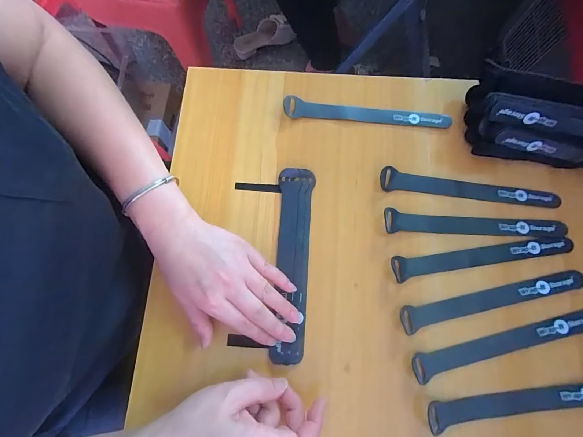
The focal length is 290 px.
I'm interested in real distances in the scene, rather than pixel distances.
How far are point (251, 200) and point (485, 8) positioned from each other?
1.105 m

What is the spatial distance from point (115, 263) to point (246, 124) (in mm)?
203

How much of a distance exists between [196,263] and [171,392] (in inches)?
4.78

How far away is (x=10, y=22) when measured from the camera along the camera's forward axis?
23.2cm

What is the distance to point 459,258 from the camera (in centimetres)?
32.0

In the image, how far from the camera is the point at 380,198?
33.5 centimetres

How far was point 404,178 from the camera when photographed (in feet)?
1.099

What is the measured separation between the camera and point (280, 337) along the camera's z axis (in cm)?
28.3

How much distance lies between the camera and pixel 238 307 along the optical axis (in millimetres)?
263

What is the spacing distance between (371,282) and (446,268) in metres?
0.085

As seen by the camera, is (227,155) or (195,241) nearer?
(195,241)

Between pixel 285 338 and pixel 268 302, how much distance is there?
0.039 metres

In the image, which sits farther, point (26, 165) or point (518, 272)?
point (518, 272)

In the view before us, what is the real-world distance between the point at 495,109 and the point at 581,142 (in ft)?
0.340

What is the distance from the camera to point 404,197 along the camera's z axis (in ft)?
1.095

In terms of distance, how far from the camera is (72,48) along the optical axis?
265 millimetres

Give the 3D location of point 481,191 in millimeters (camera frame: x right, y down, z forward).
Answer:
(221, -31, 342)

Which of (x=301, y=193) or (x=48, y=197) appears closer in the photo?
(x=48, y=197)

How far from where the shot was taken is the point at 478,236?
328 mm

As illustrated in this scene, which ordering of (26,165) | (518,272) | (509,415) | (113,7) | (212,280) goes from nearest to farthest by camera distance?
(26,165), (212,280), (509,415), (518,272), (113,7)

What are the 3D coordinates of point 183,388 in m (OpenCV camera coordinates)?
(-0.099, 0.155, 0.270)

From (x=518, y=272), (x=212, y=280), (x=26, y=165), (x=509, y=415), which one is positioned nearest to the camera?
(x=26, y=165)

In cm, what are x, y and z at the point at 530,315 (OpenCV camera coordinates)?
(25.0, 10.1, 30.9)
